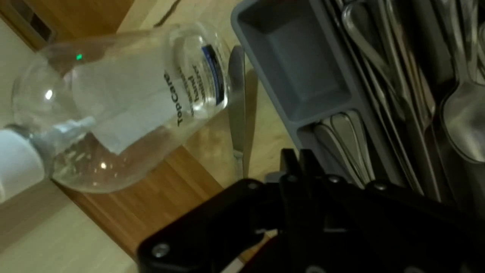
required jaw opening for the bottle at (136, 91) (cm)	10.1
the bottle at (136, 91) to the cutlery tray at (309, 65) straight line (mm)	170
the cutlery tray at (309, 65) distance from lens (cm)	27.2
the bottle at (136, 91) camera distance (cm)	17.2
